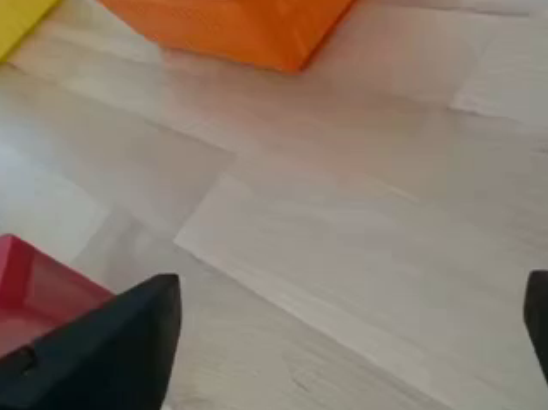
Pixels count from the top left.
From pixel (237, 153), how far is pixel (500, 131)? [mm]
Approximately 110 millimeters
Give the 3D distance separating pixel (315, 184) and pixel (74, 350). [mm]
Approximately 147 millimeters
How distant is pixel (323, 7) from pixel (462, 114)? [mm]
Approximately 85 millimeters
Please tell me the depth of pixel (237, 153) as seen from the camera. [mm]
Approximately 243 millimeters
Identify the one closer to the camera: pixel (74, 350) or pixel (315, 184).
Pixel (74, 350)
